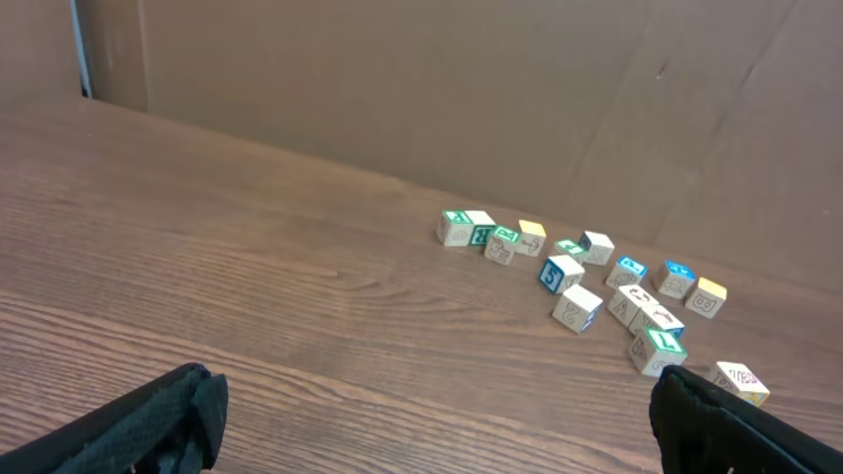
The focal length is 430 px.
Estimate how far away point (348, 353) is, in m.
0.32
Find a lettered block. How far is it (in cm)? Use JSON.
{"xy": [706, 298], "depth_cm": 47.9}
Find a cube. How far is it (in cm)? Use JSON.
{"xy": [656, 350], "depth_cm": 36.3}
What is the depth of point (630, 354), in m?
0.39
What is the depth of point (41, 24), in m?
0.57
